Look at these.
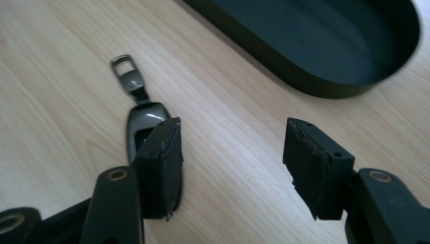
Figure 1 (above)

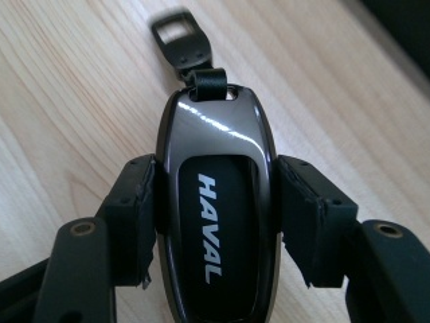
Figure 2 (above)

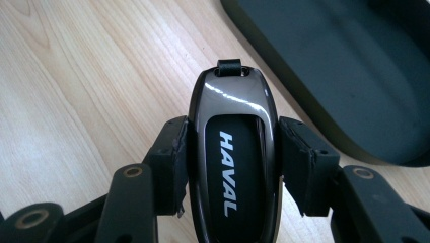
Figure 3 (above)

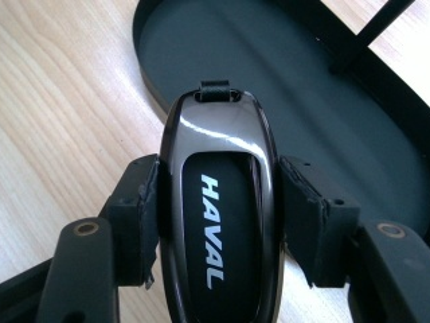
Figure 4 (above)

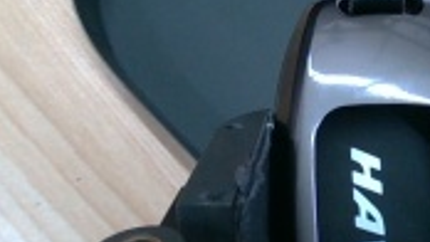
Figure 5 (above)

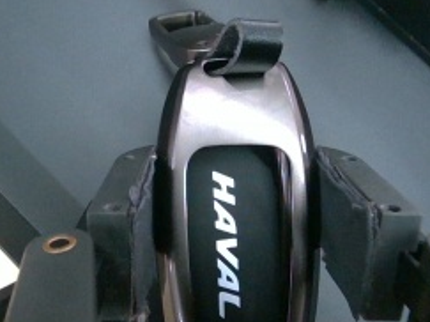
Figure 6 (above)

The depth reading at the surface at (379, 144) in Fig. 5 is nine centimetres.
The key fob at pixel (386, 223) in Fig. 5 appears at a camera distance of eight centimetres.
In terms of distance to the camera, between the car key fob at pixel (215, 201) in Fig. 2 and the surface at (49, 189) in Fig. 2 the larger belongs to the surface at (49, 189) in Fig. 2.
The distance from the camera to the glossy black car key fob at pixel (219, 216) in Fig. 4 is nine centimetres.
